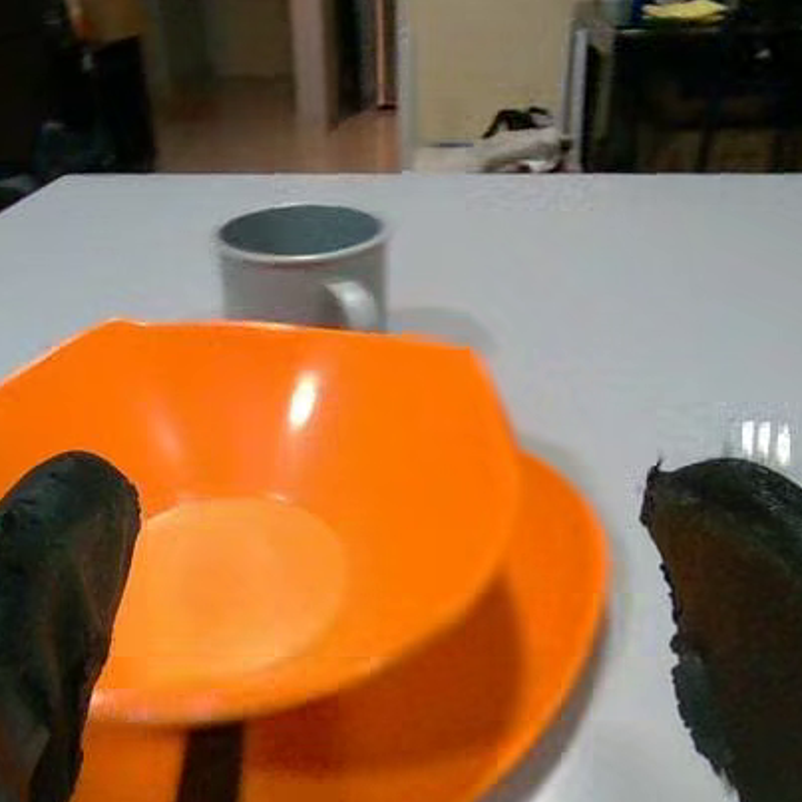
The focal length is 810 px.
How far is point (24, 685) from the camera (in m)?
0.065
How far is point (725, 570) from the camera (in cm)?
8.3
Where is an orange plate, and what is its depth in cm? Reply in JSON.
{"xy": [496, 693], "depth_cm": 22.1}
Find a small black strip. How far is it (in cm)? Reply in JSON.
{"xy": [207, 783], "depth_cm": 20.8}
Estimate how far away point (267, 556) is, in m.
0.276
